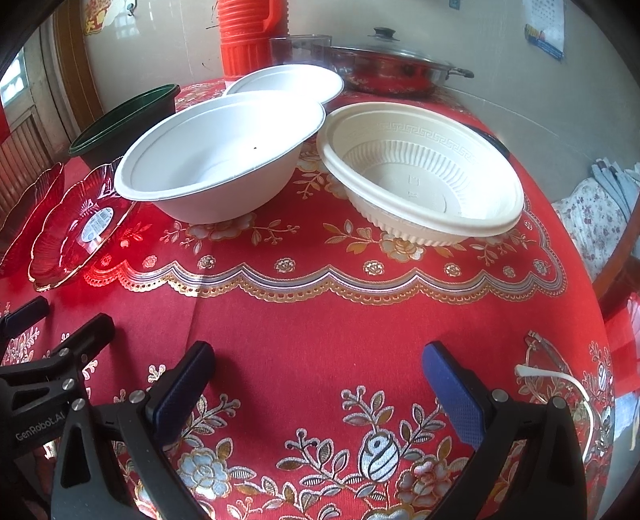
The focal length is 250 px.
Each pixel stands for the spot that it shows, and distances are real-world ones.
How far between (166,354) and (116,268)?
90mm

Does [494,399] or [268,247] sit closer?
[494,399]

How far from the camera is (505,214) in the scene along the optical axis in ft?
0.40

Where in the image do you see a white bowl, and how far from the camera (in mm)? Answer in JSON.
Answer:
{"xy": [220, 155], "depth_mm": 209}

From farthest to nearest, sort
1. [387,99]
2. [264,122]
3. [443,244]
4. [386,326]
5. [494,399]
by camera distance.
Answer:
[387,99], [264,122], [443,244], [386,326], [494,399]

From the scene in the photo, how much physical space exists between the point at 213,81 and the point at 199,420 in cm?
65.0

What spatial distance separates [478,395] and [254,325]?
4.32 inches

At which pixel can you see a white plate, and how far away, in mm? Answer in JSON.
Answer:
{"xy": [288, 81], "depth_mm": 261}

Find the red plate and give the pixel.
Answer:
[79,224]

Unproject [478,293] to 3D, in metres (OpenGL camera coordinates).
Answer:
(0.104, -0.021, -0.139)

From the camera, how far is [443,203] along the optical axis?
18.7cm

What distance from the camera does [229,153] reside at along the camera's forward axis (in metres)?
0.21

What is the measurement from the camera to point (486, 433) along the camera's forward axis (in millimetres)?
47

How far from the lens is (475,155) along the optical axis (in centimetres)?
18.1

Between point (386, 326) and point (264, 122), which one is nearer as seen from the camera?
point (386, 326)

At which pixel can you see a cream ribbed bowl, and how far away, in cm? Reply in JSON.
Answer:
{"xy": [421, 171], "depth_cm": 20.9}

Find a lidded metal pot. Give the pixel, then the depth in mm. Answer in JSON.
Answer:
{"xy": [385, 71], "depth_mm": 293}

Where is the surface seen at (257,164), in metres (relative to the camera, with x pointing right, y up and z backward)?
(-0.029, 0.045, -0.109)

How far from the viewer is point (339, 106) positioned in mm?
304

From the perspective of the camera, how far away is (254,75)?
235mm

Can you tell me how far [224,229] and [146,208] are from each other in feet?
0.30

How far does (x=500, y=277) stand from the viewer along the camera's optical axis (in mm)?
146
